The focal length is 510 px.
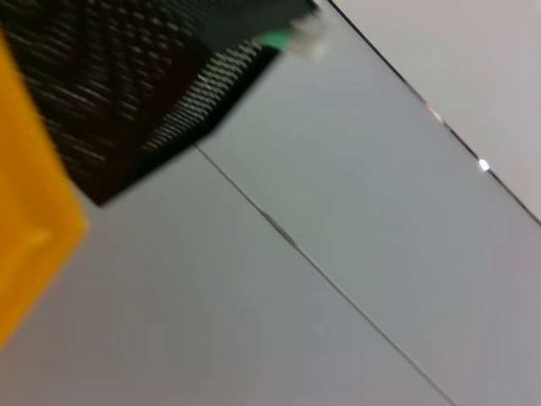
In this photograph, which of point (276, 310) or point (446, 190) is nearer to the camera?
point (276, 310)

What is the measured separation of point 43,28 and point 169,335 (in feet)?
0.93

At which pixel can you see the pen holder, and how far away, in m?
(109, 85), 0.141 m

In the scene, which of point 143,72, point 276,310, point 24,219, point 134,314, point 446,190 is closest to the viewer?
point 24,219

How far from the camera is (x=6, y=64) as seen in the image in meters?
0.09

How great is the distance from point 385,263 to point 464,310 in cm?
11.6

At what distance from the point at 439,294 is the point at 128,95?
1.683ft

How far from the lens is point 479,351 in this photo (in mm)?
568

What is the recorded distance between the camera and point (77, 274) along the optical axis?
36.7 cm

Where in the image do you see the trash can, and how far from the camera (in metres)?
[25,211], 0.103 metres

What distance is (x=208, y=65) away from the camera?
0.13 m

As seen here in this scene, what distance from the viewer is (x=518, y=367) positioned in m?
0.59

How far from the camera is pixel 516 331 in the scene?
2.043ft

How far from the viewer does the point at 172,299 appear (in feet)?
1.31

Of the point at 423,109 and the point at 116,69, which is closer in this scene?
the point at 116,69

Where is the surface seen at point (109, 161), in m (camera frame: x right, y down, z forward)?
(-0.050, -0.013, 0.154)

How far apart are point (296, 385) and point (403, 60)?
0.54 meters

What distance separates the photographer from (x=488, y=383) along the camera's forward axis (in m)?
0.55

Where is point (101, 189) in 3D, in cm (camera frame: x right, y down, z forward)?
(-5.4, -0.5, 16.0)
